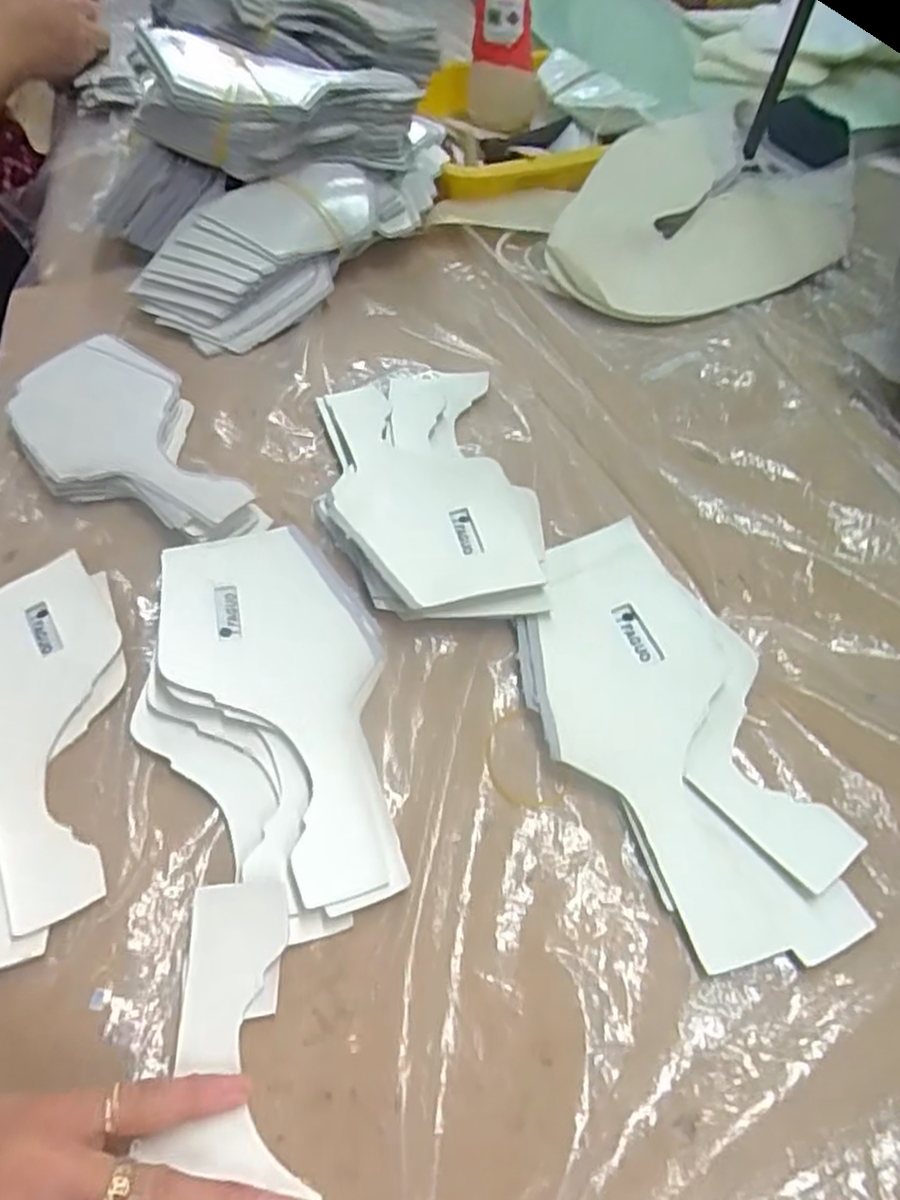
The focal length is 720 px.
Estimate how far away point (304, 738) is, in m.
0.33
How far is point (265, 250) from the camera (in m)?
0.51
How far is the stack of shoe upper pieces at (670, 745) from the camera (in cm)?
32.5
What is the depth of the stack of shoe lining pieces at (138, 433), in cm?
43.5
